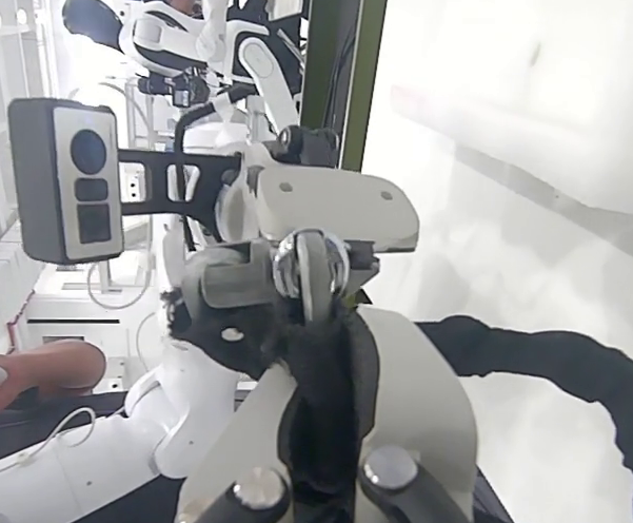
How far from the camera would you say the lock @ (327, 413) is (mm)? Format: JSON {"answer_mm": 108}
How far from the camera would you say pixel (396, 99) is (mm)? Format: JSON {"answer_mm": 412}
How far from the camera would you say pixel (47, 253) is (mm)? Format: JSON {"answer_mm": 217}
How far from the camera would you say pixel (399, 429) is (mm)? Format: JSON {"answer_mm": 92}
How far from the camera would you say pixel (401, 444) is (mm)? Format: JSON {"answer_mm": 90}
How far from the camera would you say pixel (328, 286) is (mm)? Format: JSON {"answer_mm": 114}
